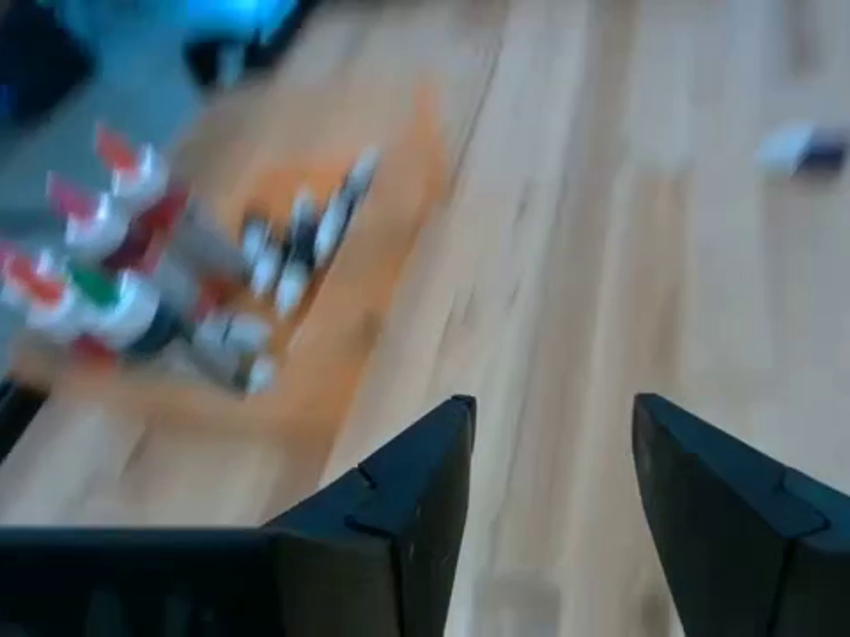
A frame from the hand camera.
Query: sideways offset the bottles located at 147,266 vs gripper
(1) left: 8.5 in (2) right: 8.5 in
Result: (1)
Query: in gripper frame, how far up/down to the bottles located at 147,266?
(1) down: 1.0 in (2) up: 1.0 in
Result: (1)
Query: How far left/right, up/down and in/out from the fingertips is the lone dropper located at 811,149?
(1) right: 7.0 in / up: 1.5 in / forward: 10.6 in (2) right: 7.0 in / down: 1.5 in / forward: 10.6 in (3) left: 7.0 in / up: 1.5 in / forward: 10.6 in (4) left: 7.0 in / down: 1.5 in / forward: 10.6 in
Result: (1)
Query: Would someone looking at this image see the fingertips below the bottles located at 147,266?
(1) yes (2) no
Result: (1)
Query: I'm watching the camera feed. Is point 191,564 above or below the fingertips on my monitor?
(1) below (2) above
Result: (1)
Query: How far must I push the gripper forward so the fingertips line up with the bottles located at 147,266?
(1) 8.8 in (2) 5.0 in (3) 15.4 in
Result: (1)
